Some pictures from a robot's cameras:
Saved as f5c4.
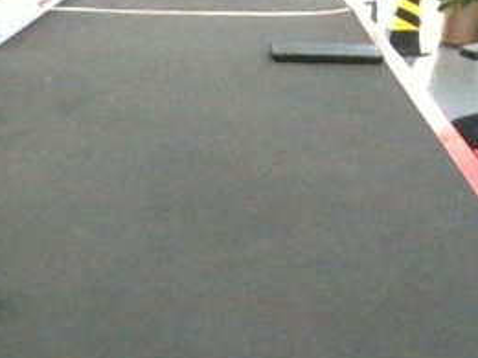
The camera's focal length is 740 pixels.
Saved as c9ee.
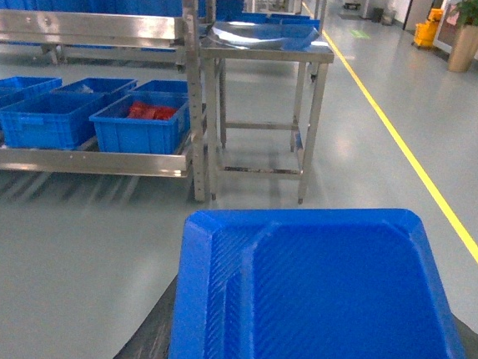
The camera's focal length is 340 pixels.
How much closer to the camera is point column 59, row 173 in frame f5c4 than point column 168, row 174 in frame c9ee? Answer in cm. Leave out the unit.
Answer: 75
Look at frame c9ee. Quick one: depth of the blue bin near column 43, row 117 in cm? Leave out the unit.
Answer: 147
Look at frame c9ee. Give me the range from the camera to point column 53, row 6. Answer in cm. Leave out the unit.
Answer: 134
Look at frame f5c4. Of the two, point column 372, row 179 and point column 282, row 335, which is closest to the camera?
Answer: point column 282, row 335
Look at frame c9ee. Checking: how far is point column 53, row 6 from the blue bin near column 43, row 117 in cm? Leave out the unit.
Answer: 44
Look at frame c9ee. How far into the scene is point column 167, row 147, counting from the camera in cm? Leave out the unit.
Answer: 146
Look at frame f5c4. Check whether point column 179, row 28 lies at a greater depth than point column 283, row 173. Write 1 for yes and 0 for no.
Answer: 1
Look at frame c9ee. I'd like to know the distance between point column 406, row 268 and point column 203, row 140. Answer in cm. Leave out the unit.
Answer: 153
